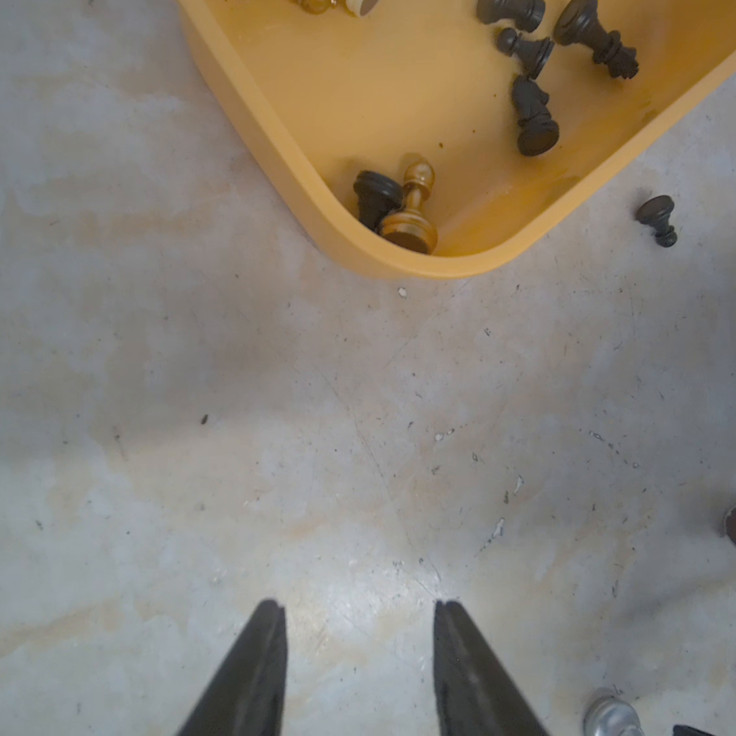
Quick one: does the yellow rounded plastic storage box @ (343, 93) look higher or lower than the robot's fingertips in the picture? higher
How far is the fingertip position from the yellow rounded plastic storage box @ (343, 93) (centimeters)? approx. 18.1 cm
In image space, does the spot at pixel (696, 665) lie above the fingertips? no
